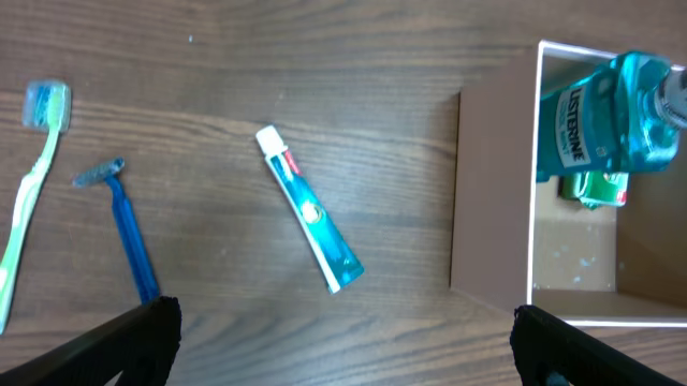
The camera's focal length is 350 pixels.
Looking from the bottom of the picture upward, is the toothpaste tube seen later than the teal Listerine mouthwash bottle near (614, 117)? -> no
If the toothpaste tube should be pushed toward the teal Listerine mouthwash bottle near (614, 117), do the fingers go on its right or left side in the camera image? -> left
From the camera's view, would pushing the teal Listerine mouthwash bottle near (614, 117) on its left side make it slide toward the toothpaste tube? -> no
